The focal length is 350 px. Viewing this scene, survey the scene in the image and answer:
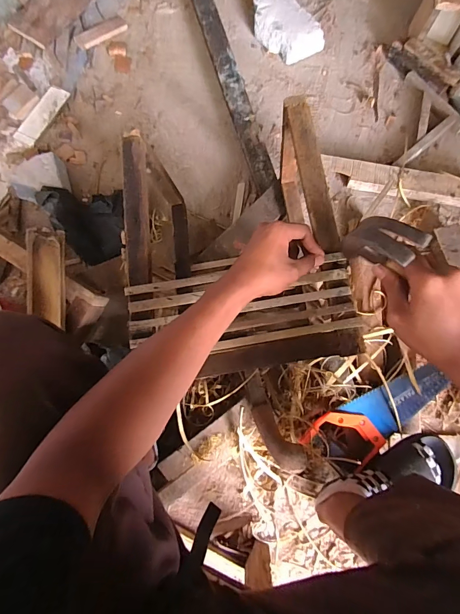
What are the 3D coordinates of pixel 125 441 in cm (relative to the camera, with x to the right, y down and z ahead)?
(-9.7, 12.6, 33.5)

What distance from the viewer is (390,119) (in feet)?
2.90

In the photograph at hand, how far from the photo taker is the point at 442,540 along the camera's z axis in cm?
37.1

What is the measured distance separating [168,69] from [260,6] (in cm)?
28.4

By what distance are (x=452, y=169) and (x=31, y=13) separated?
1.18 m

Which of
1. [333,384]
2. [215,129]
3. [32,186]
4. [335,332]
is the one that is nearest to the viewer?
[335,332]

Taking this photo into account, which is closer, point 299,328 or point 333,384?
point 299,328

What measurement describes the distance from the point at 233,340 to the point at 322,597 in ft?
0.98

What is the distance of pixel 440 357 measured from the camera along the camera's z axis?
0.33 metres

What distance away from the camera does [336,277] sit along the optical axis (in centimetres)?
45.2

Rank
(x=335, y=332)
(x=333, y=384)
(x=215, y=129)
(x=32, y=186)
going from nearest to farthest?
(x=335, y=332) → (x=333, y=384) → (x=32, y=186) → (x=215, y=129)

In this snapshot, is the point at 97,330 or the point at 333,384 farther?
the point at 97,330

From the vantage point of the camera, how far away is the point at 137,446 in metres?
0.34

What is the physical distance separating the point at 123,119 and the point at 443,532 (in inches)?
41.28

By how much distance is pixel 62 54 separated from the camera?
0.93 m

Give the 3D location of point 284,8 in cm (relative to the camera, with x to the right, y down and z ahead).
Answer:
(14.0, -76.6, 87.0)

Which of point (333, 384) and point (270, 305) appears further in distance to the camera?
point (333, 384)

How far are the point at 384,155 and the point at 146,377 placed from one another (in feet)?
2.75

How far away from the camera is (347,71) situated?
911 mm

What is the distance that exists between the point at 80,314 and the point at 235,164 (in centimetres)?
51.9

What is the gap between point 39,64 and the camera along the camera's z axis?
36.84 inches

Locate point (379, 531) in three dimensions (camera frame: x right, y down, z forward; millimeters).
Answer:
(200, 299, 469)

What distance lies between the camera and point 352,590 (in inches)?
14.92
